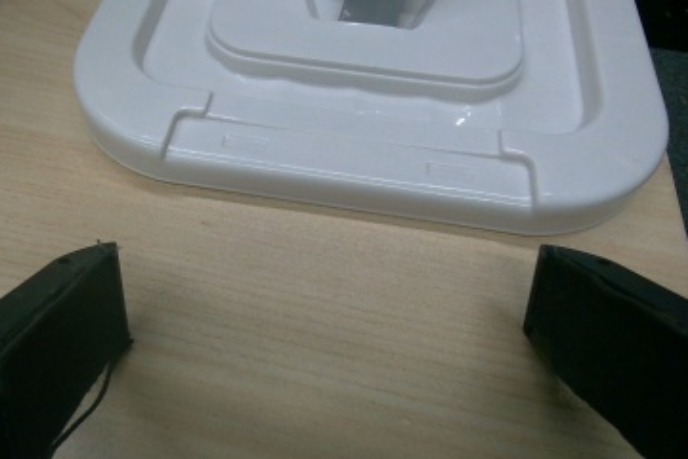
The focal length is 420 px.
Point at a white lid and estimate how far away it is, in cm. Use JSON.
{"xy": [381, 106], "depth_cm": 12.0}
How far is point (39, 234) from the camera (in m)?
0.108
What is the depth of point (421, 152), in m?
0.107
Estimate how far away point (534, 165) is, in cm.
10.3
